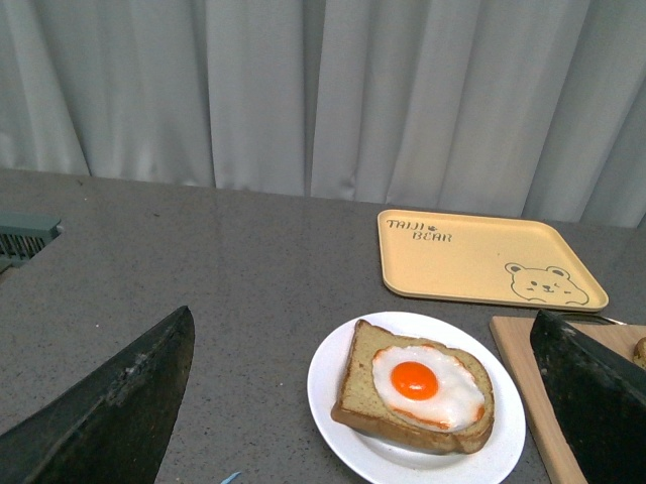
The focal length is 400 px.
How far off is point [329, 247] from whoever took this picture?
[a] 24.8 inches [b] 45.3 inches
[a] 24.8 inches

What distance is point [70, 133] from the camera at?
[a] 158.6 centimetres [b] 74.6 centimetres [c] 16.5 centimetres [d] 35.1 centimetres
[b] 74.6 centimetres

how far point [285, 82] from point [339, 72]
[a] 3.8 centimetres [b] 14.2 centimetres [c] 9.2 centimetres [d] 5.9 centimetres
[c] 9.2 centimetres

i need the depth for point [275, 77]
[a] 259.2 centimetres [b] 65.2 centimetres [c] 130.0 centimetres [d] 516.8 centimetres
[b] 65.2 centimetres

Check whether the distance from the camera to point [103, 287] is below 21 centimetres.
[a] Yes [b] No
[b] No

